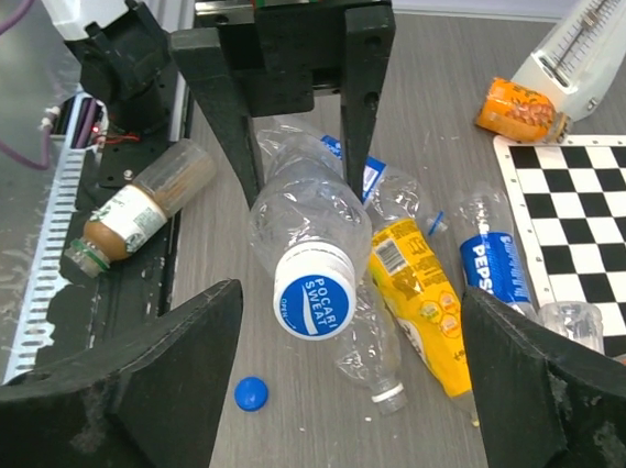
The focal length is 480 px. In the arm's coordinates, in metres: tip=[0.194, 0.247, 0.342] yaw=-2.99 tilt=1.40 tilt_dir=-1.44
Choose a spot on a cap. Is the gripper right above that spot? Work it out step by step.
Cap: at (315, 273)
Where the gripper would land: (340, 319)
Error right in the picture: about -0.010 m
Error up in the picture: about 0.013 m
Picture right, in the arm's axes = (cos(yaw), sin(yaw)) = (cos(-2.99), sin(-2.99)) = (-0.989, -0.151)
Picture up, in the arm's axes = (-sin(yaw), cos(yaw)) = (0.151, -0.989)
Move = error right * picture right + error up * picture up = -0.010 * (-0.989, -0.151) + 0.013 * (0.151, -0.989) = (0.012, -0.011) m
Goal = tip + move = (0.194, 0.247) + (0.012, -0.011) = (0.206, 0.236) m
Distance to move = sqrt(0.012^2 + (-0.011)^2) = 0.016 m
Lined up (within 0.02 m)? 0.016 < 0.02, so yes
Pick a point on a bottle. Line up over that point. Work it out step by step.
Bottle: at (146, 202)
Where the gripper would land: (340, 319)
Error right in the picture: about -0.169 m
Error up in the picture: about 0.205 m
Picture right, in the arm's axes = (cos(yaw), sin(yaw)) = (cos(-2.99), sin(-2.99)) = (-0.989, -0.151)
Picture up, in the arm's axes = (-sin(yaw), cos(yaw)) = (0.151, -0.989)
Move = error right * picture right + error up * picture up = -0.169 * (-0.989, -0.151) + 0.205 * (0.151, -0.989) = (0.198, -0.177) m
Goal = tip + move = (0.194, 0.247) + (0.198, -0.177) = (0.392, 0.070) m
Distance to move = sqrt(0.198^2 + (-0.177)^2) = 0.266 m
Lined up already (within 0.02 m)? 0.266 >= 0.02, so no
